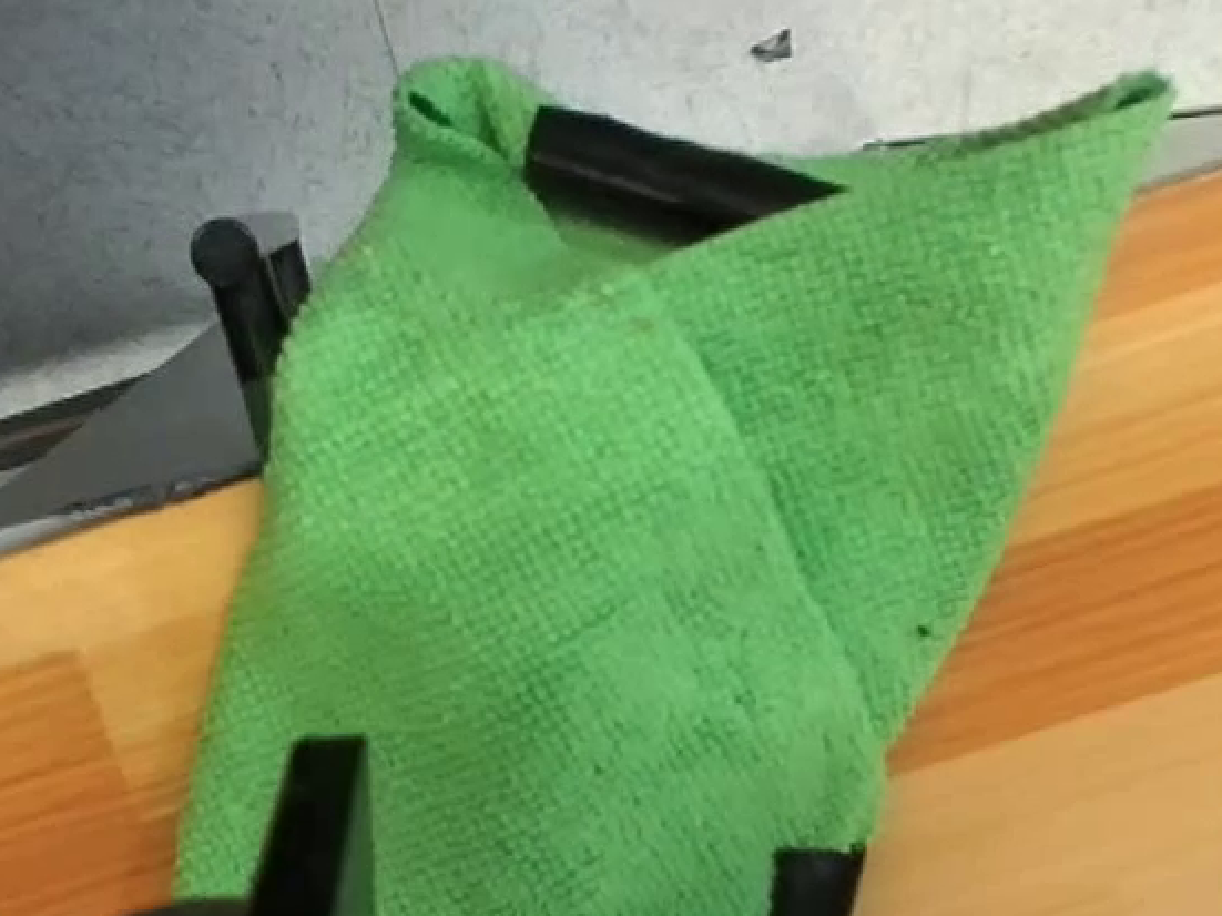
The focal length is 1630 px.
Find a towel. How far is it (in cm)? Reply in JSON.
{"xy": [646, 471], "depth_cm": 23.8}
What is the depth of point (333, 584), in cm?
23.9
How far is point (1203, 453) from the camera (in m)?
0.252
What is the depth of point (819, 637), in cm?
24.5
